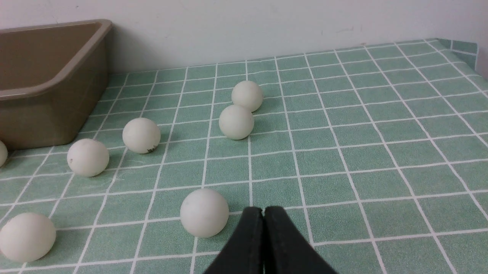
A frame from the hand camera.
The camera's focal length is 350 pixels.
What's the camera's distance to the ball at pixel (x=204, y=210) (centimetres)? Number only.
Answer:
28
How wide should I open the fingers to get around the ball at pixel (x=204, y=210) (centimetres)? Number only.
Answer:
4
